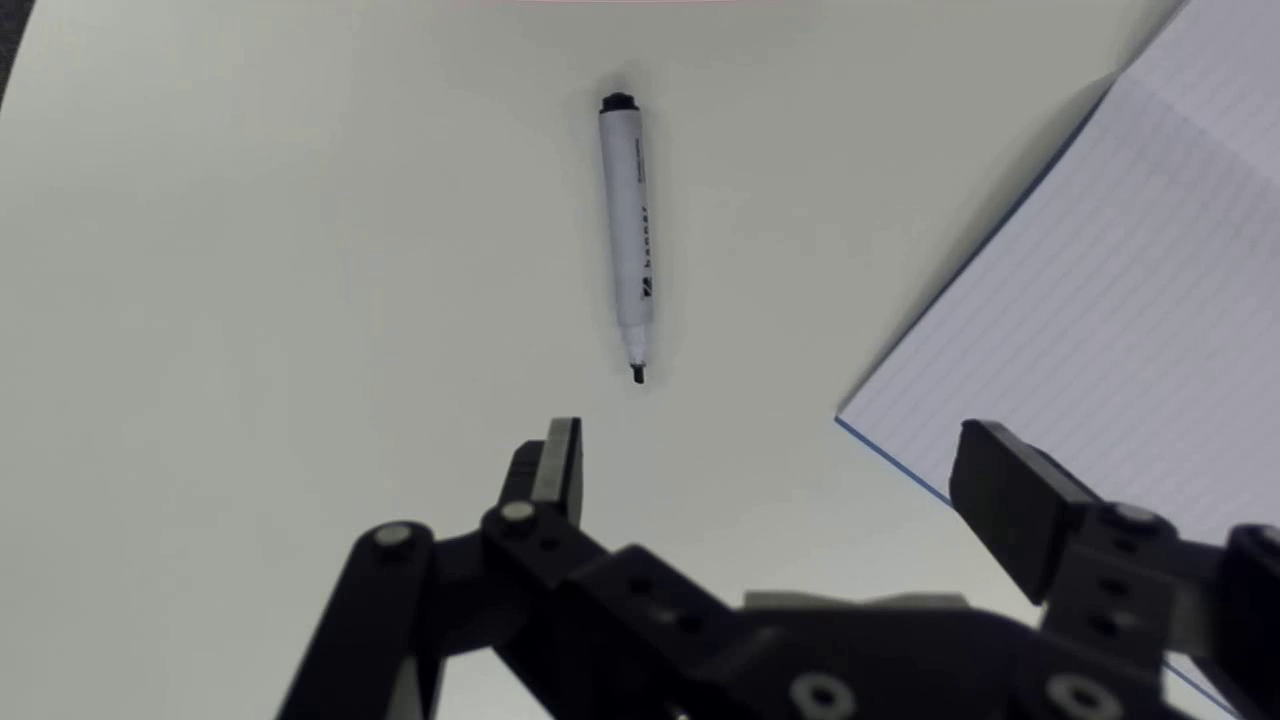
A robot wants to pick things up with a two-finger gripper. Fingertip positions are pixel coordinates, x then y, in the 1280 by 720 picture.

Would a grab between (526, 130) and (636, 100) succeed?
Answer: No

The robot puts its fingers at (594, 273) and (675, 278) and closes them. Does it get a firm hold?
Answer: Yes

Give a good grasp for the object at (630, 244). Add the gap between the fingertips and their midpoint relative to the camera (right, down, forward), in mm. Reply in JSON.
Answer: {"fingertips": [[590, 247], [676, 241]], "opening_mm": 37, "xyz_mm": [2, -50, 296]}

